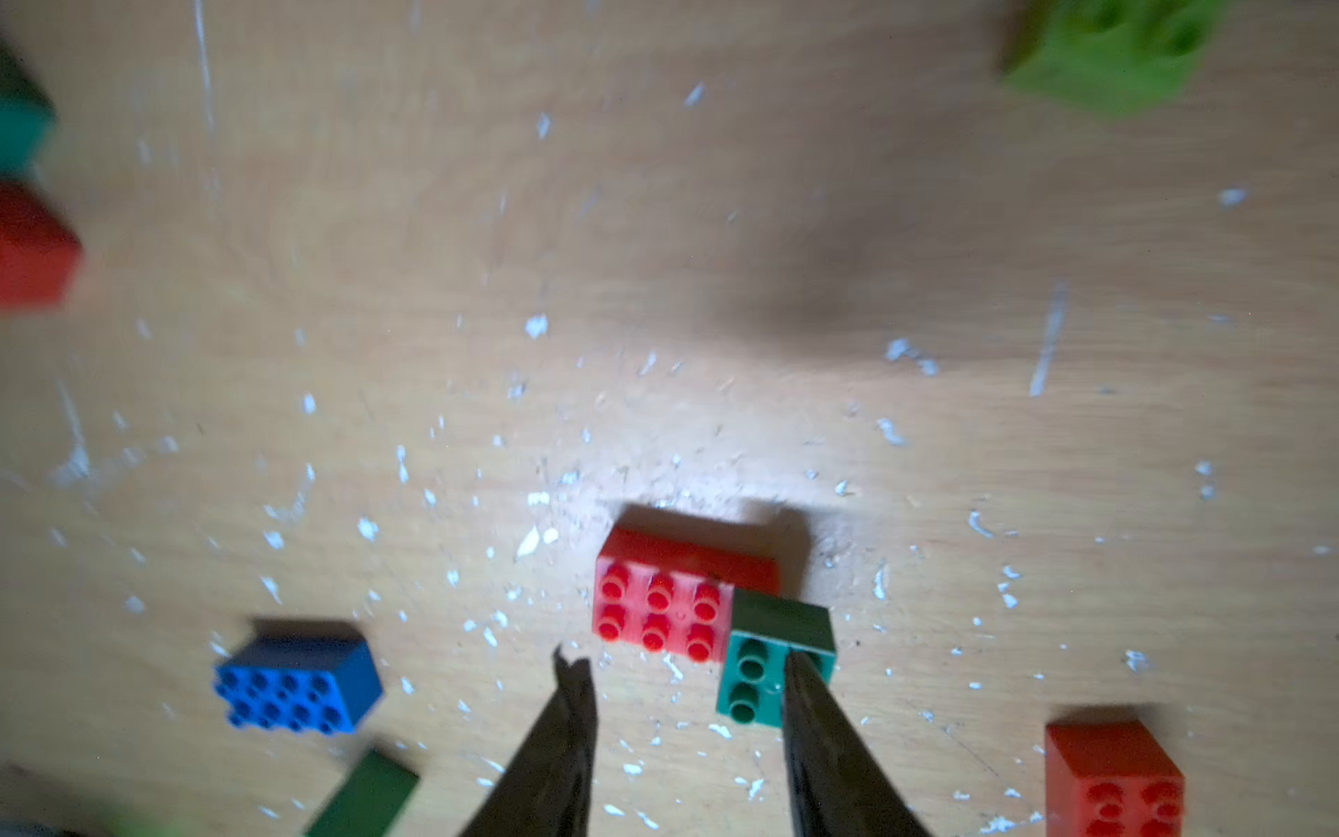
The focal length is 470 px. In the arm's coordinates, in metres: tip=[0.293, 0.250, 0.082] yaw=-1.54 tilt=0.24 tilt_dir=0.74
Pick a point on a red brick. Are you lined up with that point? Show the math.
Red brick: at (674, 608)
Where the gripper would land: (714, 503)
Gap right in the image ~ -0.011 m
Gap up in the image ~ -0.028 m
Image right, in the arm's axes = (cos(yaw), sin(yaw)) = (cos(-1.54), sin(-1.54)) = (0.031, -1.000)
Image up, in the arm's axes = (-sin(yaw), cos(yaw)) = (1.000, 0.031)
Move = gap right * image right + gap up * image up = -0.011 * (0.031, -1.000) + (-0.028) * (1.000, 0.031) = (-0.028, 0.010) m
New position = tip + move = (0.293, 0.250) + (-0.028, 0.010) = (0.265, 0.260) m
Length of the move = sqrt((-0.028)**2 + 0.010**2) = 0.030 m
Lined up (within 0.02 m)? 0.030 >= 0.02, so no
